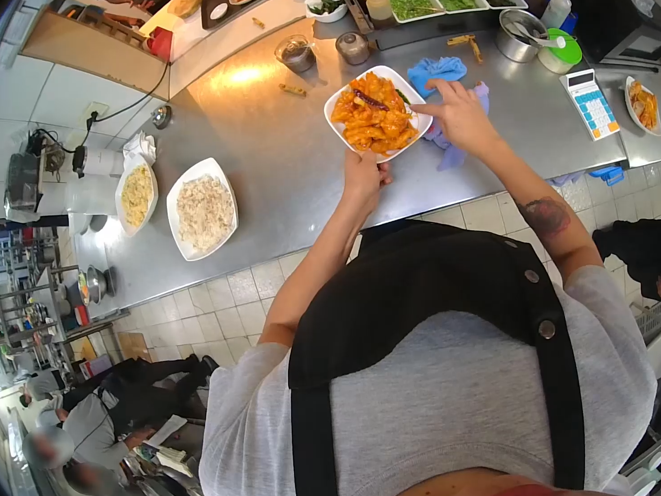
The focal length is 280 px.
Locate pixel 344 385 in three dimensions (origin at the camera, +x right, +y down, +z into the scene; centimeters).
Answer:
(0.8, 9.4, 17.4)

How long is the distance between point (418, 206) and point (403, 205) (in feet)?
0.107

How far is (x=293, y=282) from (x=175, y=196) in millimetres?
484

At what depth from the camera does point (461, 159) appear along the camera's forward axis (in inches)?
19.46

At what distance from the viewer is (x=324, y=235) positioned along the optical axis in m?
0.384

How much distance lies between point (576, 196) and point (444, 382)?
1611mm

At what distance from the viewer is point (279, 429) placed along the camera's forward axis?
6.38 inches

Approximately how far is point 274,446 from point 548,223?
1.337 feet

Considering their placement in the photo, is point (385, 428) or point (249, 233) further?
point (249, 233)

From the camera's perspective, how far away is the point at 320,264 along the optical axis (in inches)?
14.66

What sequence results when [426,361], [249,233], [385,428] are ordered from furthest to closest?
[249,233] > [426,361] > [385,428]

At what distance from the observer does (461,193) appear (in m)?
0.510

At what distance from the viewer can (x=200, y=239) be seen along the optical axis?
62.3 cm

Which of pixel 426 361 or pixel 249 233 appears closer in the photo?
pixel 426 361

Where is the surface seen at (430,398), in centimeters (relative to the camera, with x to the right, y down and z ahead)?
(6.3, 9.9, 15.3)

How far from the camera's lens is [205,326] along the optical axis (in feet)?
6.393

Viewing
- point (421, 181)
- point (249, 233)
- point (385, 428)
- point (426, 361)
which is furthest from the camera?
point (249, 233)

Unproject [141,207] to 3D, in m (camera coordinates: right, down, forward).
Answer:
(-0.621, -0.133, 0.749)

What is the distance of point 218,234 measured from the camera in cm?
62.3

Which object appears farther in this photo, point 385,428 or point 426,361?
point 426,361

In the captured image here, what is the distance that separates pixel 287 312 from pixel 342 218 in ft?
0.480

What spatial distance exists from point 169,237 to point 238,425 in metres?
0.777

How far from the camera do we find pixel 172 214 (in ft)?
2.139
